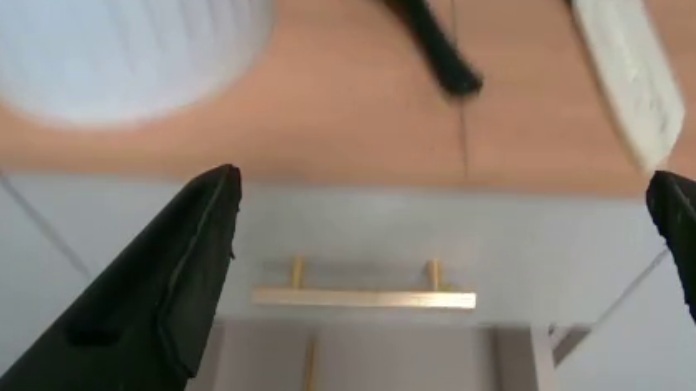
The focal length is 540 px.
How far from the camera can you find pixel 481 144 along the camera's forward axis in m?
0.269

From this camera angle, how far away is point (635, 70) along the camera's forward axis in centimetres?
29.2

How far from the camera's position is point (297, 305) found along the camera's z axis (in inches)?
13.66

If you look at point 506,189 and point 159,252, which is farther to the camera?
point 506,189

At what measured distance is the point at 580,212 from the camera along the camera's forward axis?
0.266 metres

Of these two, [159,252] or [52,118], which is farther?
[52,118]

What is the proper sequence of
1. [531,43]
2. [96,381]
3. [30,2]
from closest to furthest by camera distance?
[96,381], [30,2], [531,43]

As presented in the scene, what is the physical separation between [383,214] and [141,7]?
14.3cm

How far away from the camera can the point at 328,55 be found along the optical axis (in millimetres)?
314

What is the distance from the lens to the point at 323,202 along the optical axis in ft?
0.875

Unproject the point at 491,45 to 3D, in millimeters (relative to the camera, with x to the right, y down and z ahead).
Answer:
(85, -89, 314)

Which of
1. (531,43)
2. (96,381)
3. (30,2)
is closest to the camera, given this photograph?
(96,381)

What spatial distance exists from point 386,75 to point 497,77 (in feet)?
0.205

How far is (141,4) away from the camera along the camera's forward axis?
24.2 cm

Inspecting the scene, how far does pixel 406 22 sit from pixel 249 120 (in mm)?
107

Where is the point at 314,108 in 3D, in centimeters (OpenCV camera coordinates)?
(-1.7, -4.5, 28.7)

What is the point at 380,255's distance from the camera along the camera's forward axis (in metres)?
0.306

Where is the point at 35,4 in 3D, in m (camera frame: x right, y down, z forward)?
(-0.124, -0.077, 0.230)

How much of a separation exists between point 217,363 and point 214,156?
388mm

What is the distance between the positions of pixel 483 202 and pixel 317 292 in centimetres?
12.9

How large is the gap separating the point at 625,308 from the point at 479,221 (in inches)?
6.85

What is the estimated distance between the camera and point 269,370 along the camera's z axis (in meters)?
0.582
